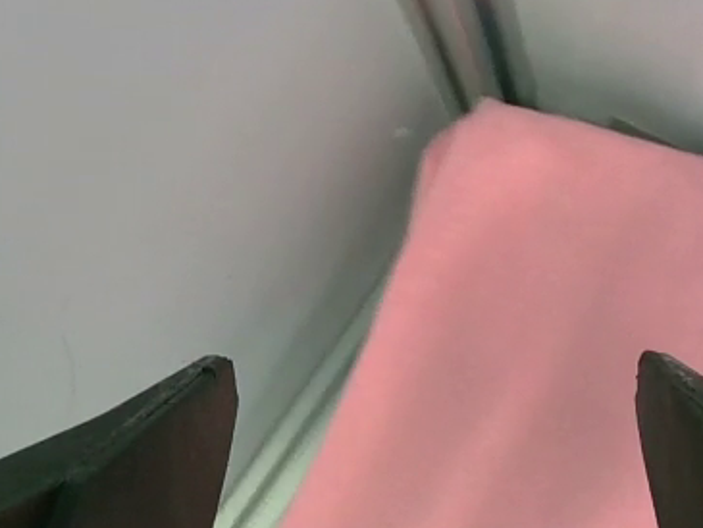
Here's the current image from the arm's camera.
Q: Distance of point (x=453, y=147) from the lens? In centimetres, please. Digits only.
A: 31.3
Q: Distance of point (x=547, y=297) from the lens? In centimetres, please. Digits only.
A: 27.7
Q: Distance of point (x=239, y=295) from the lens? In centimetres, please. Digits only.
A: 30.2
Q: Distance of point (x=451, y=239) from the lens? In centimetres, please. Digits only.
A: 29.7
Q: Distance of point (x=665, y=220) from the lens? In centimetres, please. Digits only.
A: 27.2
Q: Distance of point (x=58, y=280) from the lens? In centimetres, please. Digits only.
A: 23.3
